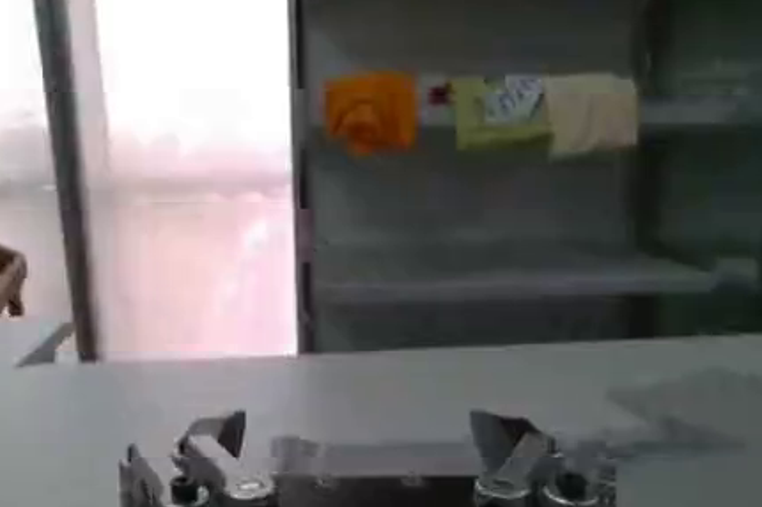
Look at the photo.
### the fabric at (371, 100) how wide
~0.177 m.

